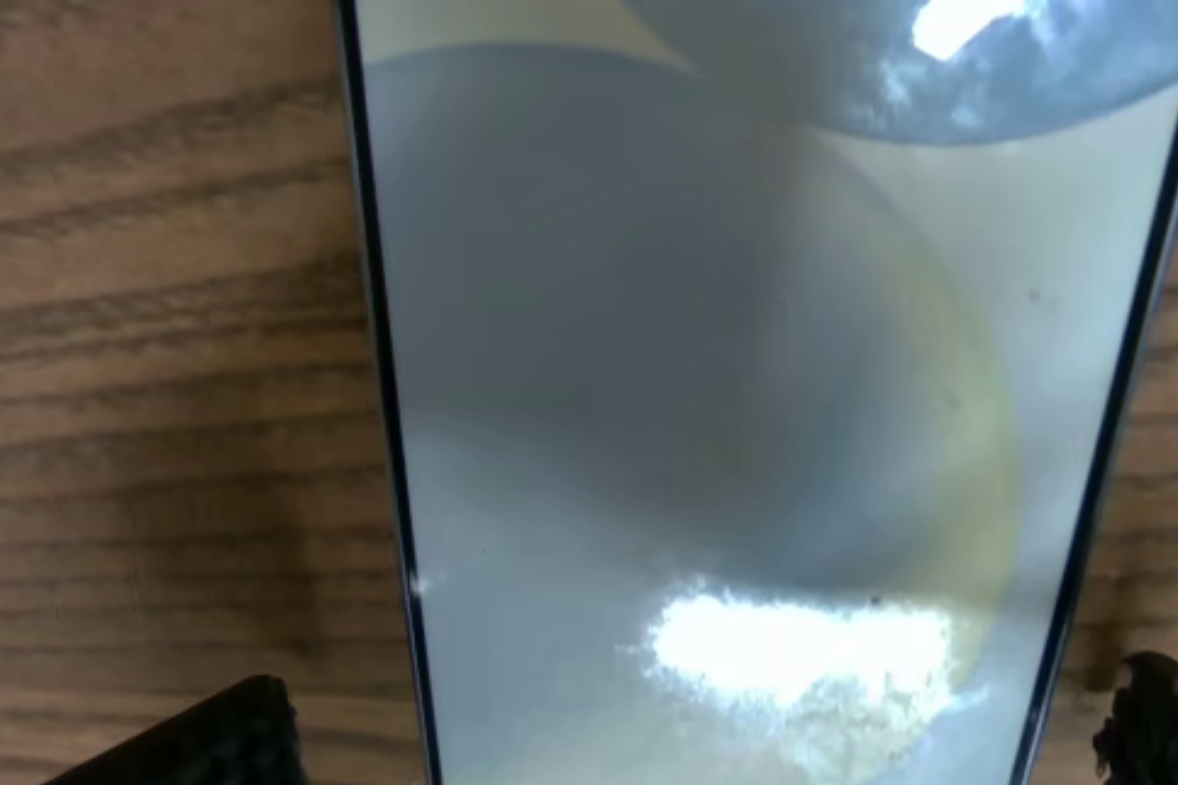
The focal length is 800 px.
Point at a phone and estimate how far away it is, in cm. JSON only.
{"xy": [767, 230], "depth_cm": 7.7}
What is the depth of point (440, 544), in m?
0.090
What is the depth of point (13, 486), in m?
0.097
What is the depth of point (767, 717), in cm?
9.6
